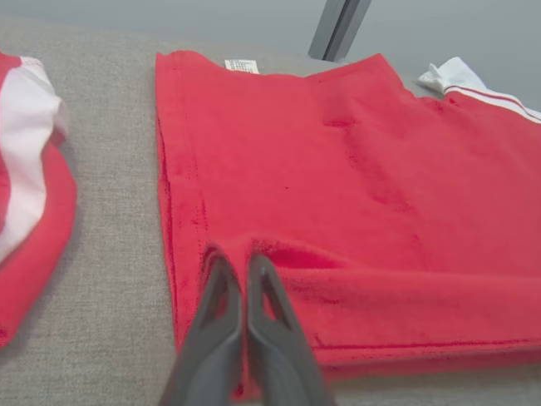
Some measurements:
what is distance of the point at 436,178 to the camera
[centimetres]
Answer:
25.9 cm
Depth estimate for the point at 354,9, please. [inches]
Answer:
25.0 in
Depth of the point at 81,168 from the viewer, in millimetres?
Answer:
193 mm
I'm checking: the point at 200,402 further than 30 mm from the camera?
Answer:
yes
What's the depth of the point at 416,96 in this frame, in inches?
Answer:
14.1 in
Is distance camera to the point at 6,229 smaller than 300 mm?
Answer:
yes
